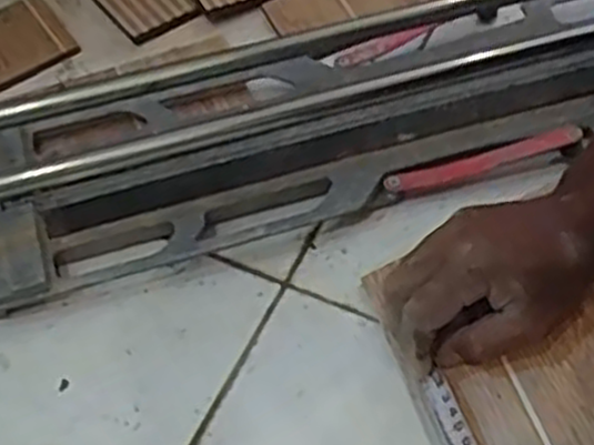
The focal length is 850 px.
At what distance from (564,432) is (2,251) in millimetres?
379

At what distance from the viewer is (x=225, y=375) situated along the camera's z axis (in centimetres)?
55.0

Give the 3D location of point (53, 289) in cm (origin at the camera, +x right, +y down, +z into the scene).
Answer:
(-15.6, 4.5, 57.1)

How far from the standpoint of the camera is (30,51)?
709 millimetres

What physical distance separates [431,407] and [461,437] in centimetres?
3.1

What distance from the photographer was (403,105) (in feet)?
2.052

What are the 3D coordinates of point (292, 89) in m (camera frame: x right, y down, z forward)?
(-0.001, -0.100, 0.672)

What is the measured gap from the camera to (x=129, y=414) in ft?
1.767

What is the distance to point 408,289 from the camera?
0.484 m

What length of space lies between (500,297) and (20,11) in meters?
0.467

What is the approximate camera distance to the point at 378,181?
593 millimetres

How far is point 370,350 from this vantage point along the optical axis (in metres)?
0.549

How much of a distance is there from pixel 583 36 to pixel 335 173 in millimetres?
193

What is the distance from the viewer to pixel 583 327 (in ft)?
1.639

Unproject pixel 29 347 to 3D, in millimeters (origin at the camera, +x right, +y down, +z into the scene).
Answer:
(-172, 84, 572)

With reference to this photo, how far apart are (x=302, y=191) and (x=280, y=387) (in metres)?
0.144

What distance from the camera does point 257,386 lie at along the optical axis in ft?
1.780

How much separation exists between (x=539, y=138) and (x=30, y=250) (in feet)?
1.171
